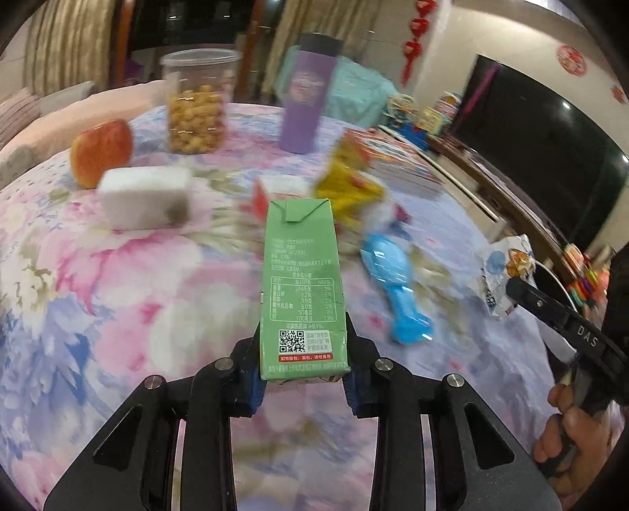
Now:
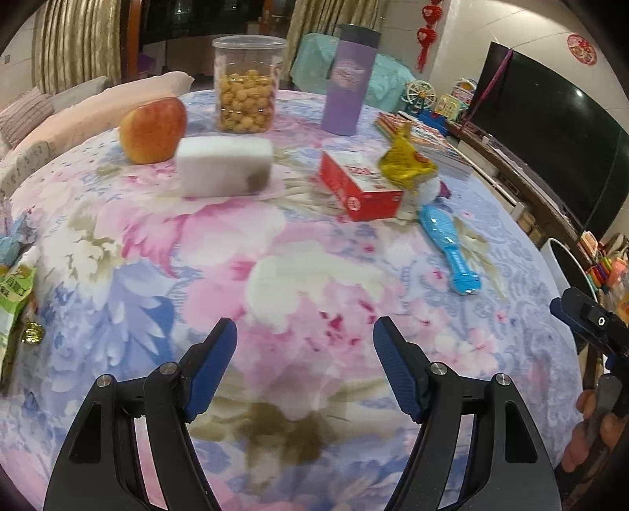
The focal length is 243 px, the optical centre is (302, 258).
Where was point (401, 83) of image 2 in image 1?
[383, 96]
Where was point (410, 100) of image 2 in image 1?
[391, 114]
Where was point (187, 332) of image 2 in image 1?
[97, 371]
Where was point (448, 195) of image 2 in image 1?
[408, 220]
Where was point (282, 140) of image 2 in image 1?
[228, 161]
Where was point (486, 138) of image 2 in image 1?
[468, 152]
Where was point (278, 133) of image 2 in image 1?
[227, 154]
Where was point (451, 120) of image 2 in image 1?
[433, 134]
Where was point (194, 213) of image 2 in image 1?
[116, 248]
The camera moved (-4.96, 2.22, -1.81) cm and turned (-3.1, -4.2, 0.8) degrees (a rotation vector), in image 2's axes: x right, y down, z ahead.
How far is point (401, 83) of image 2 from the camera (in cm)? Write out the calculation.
In image 1: (383, 96)
Lens distortion: too large to triangulate
Estimated depth ≈ 141.6 cm
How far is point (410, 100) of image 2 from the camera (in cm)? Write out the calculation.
In image 1: (391, 114)
Lens distortion: too large to triangulate
Estimated depth ≈ 147.1 cm
